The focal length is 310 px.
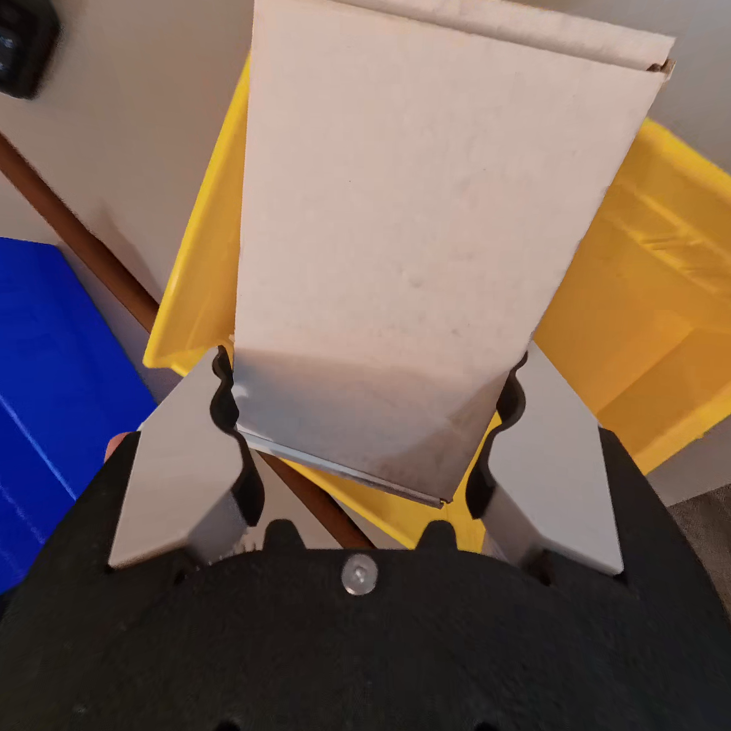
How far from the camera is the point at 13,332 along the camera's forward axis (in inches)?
8.83

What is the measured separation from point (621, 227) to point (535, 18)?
0.127 metres

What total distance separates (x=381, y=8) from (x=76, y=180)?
0.321 metres

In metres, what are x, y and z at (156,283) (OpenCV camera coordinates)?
(-0.190, -0.075, 0.278)

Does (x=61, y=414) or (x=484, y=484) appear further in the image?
(x=61, y=414)

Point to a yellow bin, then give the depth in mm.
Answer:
(652, 316), 206 mm

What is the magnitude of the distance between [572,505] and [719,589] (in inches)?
55.74

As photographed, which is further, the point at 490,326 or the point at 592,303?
the point at 592,303

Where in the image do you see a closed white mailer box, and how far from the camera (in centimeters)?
(415,217), 9.3 centimeters

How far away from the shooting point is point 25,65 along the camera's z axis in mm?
229

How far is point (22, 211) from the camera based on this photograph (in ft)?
0.912

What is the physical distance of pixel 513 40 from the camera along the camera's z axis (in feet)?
0.245

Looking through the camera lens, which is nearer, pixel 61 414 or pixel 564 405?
pixel 564 405

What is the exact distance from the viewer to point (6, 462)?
33.3cm

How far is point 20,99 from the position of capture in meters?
0.251

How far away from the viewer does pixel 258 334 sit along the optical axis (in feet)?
0.386

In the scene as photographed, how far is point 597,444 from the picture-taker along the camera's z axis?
3.10 inches

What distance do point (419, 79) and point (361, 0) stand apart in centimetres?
2.3

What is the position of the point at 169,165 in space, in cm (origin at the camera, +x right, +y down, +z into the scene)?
(-15.5, -15.9, 24.4)

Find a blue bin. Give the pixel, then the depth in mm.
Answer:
[47,375], 233 mm
